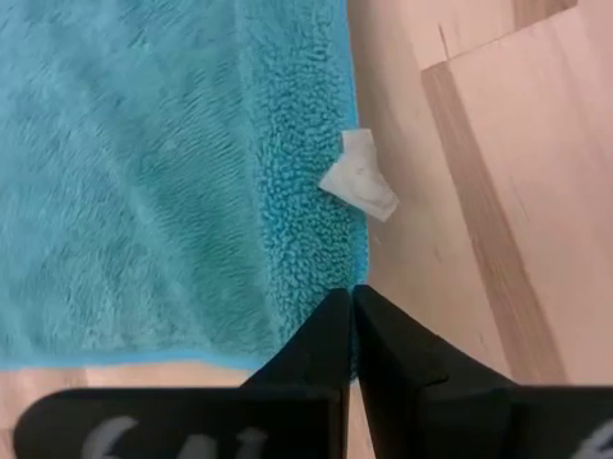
Prompt: Range to the surface at (433, 182)? Answer in inches. Round it.
Response: ~5 in.

Prompt: Find the distance between the small white care tag near (359, 176) and the camera. Answer in inches. Round it.
Response: ~5 in.

Prompt: The surface at (323, 182) is how far from the camera? Answer in inches. Round it.
Response: ~5 in.

Prompt: Tell me the distance from the camera to the surface at (603, 121). Answer in inches. Round it.
Response: ~5 in.

Prompt: Using depth, how far is the surface at (588, 51) from the surface at (231, 244)? Answer in inches. Round it.
Response: ~5 in.

